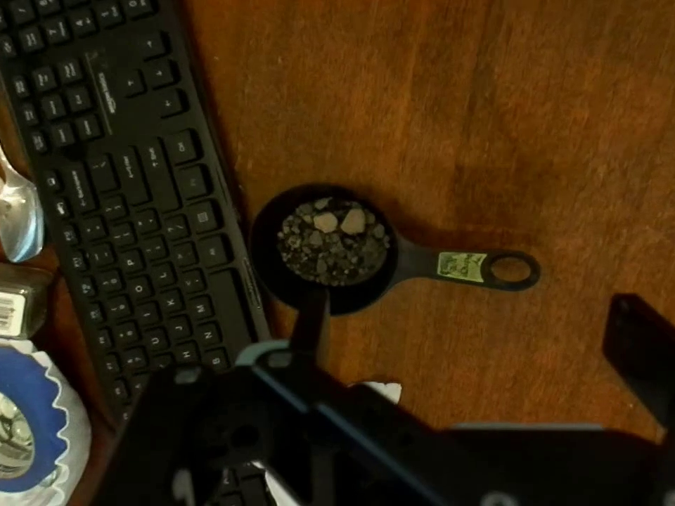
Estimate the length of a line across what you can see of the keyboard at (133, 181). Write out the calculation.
Physical span ≈ 13.2 cm
Edge pixels: (45, 211), (219, 153)
Span in pixels = √((219 - 45)² + (211 - 153)²) = 183 px
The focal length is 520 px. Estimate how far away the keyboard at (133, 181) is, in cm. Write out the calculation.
Depth = focal length × physical span / span in pixels = 520 × 13.2 / 183 = 37.5 cm
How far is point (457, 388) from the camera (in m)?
0.348
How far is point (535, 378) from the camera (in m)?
0.338
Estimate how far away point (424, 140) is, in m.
0.330
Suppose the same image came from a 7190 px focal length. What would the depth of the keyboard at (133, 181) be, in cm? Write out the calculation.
Depth = focal length × physical span / span in pixels = 7190 × 13.2 / 183 = 518.6 cm
